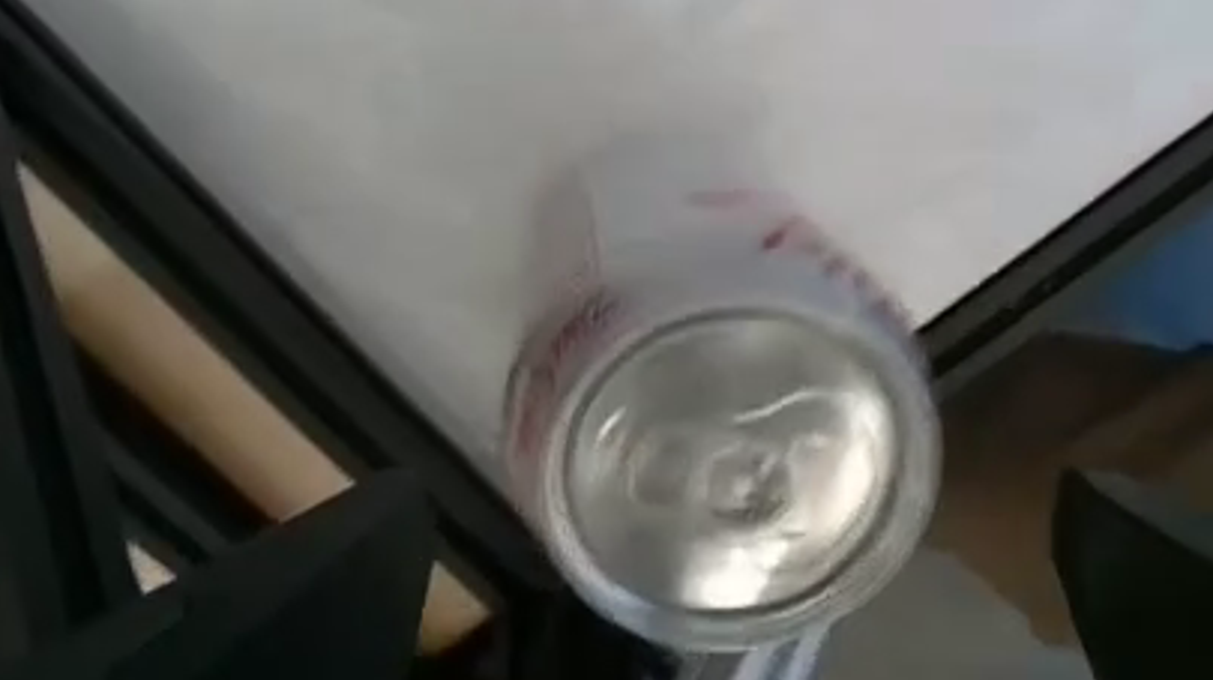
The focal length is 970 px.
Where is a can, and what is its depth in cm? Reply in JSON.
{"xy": [723, 432], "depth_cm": 14.2}
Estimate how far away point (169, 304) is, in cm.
23.0
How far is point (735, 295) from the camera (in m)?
0.135
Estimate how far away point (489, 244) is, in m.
0.247
